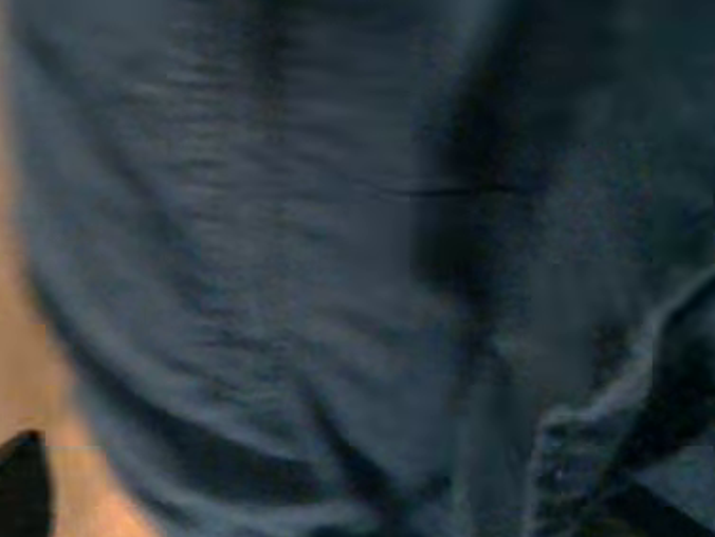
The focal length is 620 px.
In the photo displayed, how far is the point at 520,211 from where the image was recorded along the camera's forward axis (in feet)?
0.54

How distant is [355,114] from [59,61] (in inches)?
5.37

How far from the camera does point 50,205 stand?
269 mm

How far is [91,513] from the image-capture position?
0.38 metres

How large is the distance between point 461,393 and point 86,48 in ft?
0.60

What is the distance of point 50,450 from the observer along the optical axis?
1.238 feet

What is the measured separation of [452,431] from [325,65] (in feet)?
0.39

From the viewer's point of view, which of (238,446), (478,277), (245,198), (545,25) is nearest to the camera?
(545,25)

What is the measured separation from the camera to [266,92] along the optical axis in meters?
0.19

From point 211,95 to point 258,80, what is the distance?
0.02 metres

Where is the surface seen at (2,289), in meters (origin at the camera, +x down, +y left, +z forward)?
(0.012, 0.201, 0.330)

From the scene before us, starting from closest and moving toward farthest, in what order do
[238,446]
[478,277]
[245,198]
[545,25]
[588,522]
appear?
[588,522] → [545,25] → [478,277] → [245,198] → [238,446]

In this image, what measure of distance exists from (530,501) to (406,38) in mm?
114

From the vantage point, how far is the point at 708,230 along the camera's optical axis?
142 millimetres

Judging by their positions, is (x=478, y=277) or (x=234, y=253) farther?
(x=234, y=253)

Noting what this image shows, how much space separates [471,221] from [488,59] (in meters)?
0.04

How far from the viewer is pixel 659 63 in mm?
134

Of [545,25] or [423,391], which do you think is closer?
[545,25]

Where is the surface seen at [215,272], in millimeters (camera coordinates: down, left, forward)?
(1, 54, 228)

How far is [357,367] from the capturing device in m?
0.21

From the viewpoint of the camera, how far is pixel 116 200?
24.4 centimetres

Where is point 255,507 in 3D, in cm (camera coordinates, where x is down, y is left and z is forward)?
(9.7, 4.2, 25.2)

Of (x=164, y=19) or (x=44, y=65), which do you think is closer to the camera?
(x=164, y=19)
